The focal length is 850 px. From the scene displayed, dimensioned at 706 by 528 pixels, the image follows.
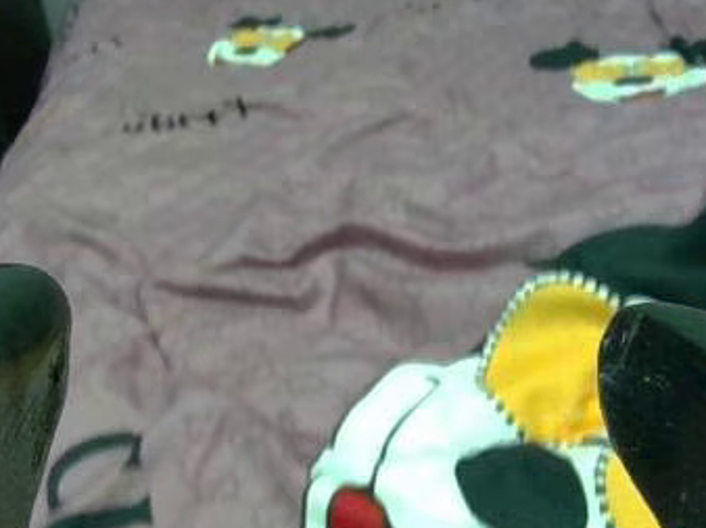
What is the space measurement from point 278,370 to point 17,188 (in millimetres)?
317

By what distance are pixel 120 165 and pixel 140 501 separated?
335 mm

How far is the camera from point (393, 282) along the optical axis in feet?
1.320

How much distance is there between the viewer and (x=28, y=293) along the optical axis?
89 millimetres

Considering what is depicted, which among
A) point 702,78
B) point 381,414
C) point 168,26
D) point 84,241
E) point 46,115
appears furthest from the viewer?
point 168,26

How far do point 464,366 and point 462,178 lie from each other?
0.176 m

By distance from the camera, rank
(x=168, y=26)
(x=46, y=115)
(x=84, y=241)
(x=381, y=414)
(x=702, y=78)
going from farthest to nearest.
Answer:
(x=168, y=26)
(x=46, y=115)
(x=702, y=78)
(x=84, y=241)
(x=381, y=414)

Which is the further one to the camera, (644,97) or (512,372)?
(644,97)

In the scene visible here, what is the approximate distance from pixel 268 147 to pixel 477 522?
0.354m

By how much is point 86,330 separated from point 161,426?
9.5 cm

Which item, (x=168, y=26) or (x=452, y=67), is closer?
(x=452, y=67)

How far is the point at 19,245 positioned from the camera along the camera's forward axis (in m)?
0.498

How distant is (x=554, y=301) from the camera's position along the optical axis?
1.152ft

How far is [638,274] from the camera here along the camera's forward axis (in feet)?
1.203

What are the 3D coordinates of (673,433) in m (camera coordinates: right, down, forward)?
(0.033, 0.017, 0.089)

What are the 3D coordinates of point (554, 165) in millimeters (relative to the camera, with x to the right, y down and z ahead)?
(114, -56, 495)

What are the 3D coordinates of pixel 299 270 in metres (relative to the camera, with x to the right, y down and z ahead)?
(-0.028, 0.003, 0.439)

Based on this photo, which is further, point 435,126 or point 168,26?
point 168,26

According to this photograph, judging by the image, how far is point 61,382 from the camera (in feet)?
0.330

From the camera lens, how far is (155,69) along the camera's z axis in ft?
2.480

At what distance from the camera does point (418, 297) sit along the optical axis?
0.389 meters

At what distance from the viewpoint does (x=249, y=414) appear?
0.338 meters

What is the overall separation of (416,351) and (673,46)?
415mm
